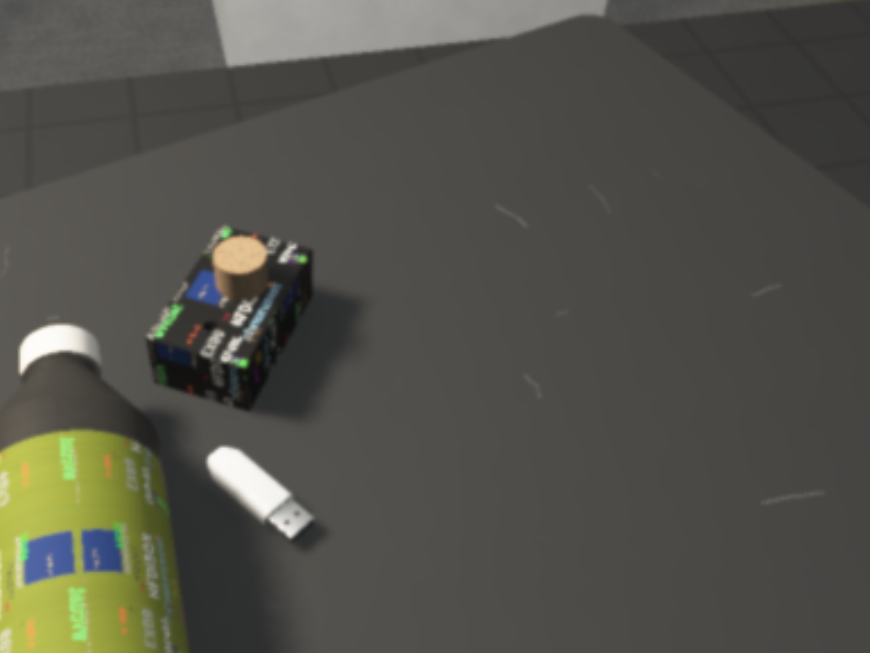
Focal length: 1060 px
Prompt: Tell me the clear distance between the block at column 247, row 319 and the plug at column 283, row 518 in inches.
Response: About 0.9 inches.

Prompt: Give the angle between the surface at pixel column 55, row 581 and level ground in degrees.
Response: About 2 degrees.

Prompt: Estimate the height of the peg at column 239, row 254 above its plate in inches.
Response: About 0.6 inches.

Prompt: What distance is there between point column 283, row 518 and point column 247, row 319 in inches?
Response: About 3.3 inches.

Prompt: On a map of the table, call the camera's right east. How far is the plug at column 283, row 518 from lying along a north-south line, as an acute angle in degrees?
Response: About 54 degrees.

